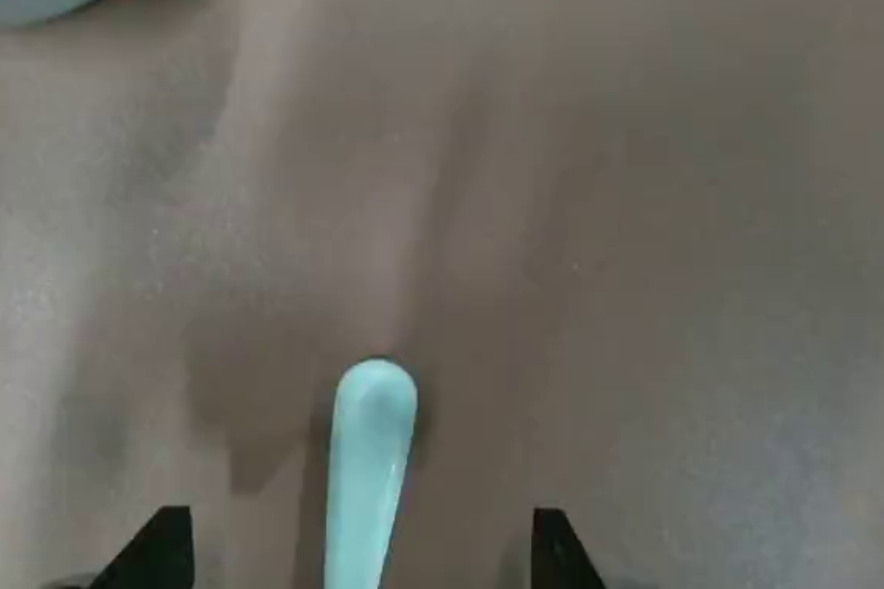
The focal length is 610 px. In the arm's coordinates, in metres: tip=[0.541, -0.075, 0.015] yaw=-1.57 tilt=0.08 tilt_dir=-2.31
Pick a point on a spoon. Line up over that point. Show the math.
Spoon: at (365, 479)
Going straight down, the gripper lands at: (365, 499)
Error right in the picture ≈ 0.000 m
Error up in the picture ≈ 0.006 m
Picture right, in the arm's axes = (cos(yaw), sin(yaw)) = (cos(-1.57), sin(-1.57)) = (0.001, -1.000)
Picture up, in the arm's axes = (-sin(yaw), cos(yaw)) = (1.000, 0.001)
Move = error right × picture right + error up × picture up = 0.000 × (0.001, -1.000) + 0.006 × (1.000, 0.001) = (0.006, 0.000) m
Target = tip + move = (0.541, -0.075) + (0.006, 0.000) = (0.547, -0.075) m
Distance to move = √(0.006² + 0.000²) = 0.006 m
Lined up before moving (within 0.02 m)? 0.006 < 0.02, so yes
